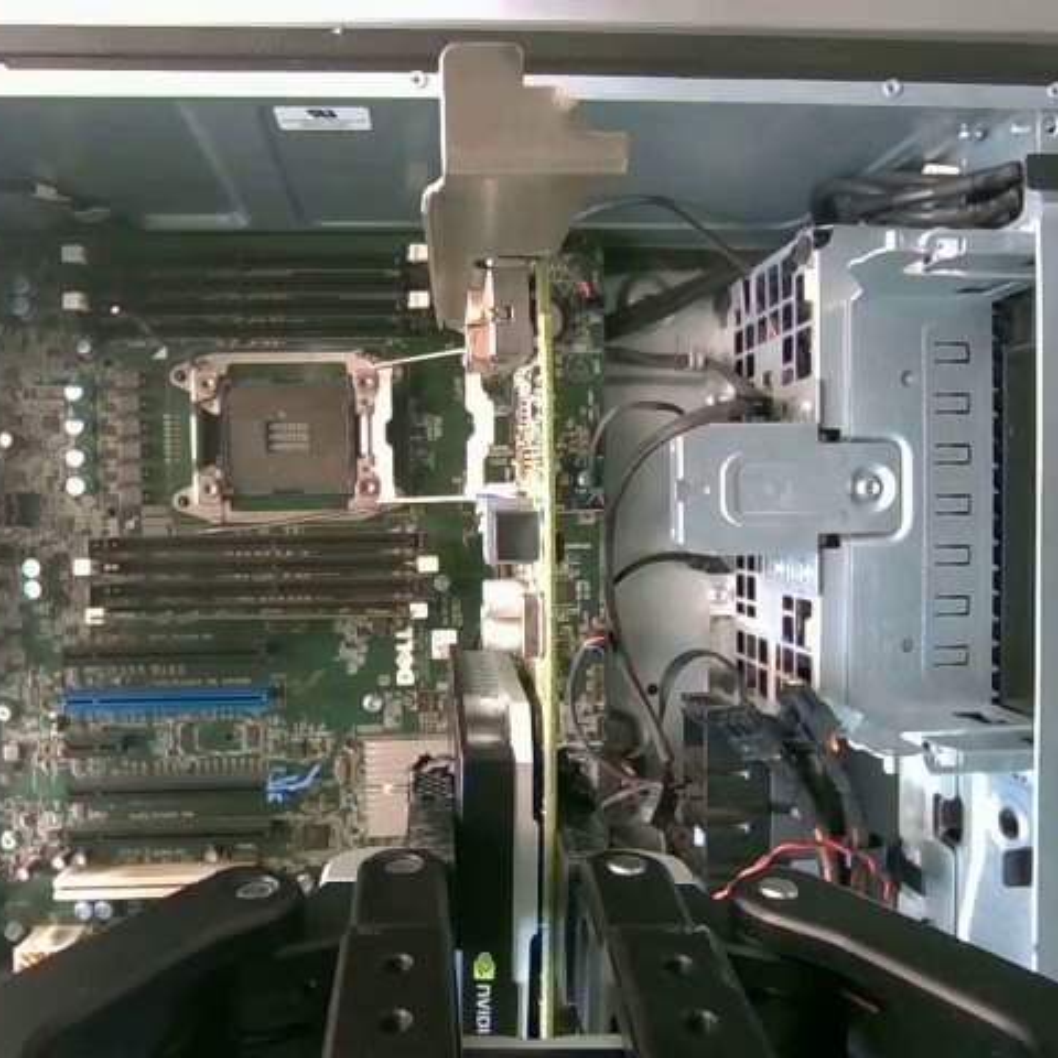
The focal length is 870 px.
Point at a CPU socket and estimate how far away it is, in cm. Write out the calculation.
Location: (283, 424)
Endpoints: (190, 438), (384, 431)
Span in the image = sqrt((384 - 190)^2 + (438 - 431)^2) = 194 px
Real span: about 8.6 cm
Depth = focal length * real span / span in the image = 870 * 8.6 / 194 = 38.6 cm
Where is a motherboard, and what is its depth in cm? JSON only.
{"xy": [239, 505], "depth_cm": 38.8}
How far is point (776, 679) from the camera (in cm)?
36.2
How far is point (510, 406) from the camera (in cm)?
34.9
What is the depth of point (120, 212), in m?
0.367
